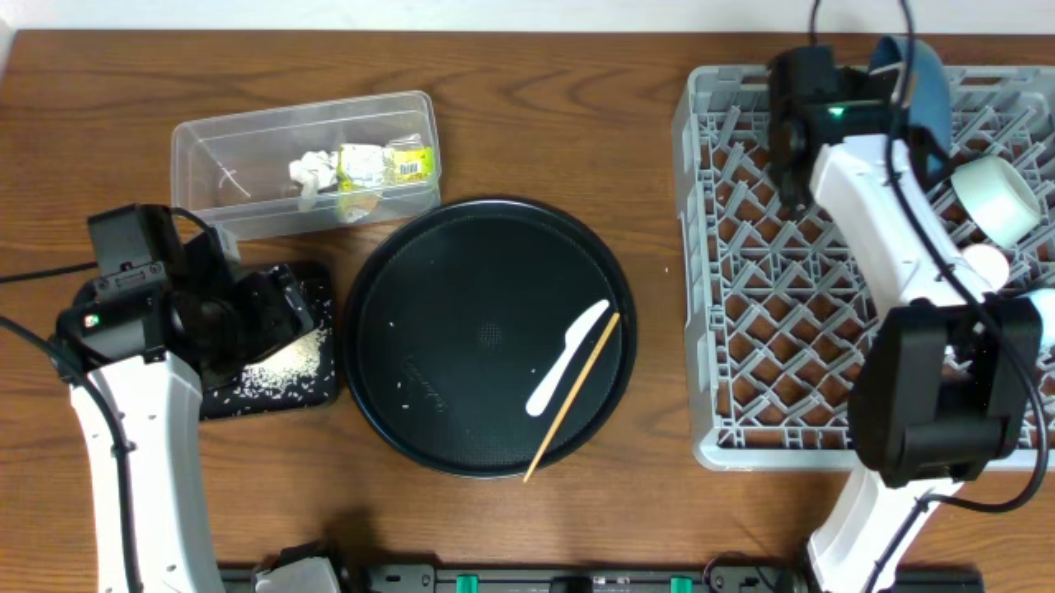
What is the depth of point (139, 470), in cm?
43.3
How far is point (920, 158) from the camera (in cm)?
72.1
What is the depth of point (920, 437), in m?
0.494
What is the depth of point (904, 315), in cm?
47.4
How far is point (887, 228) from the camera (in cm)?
53.4
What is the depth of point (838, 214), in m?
0.596
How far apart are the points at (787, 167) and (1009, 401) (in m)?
0.265
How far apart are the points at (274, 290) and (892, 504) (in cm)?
52.1
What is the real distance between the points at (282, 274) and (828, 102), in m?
0.515
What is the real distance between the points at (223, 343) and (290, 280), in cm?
9.0
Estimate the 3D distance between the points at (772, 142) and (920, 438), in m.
0.332
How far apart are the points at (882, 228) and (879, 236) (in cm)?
0.6
